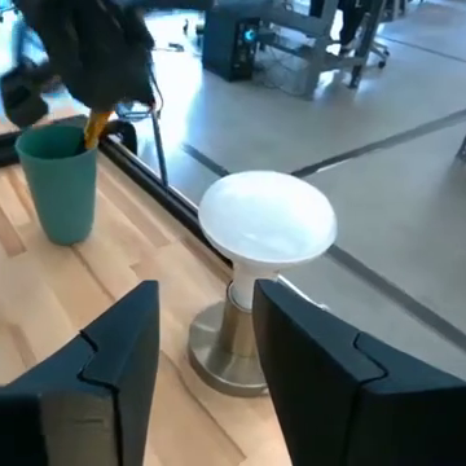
Edge to edge, the grey-green cup spans 7 centimeters.
The longest visible dimension of the grey-green cup is 13 centimeters.
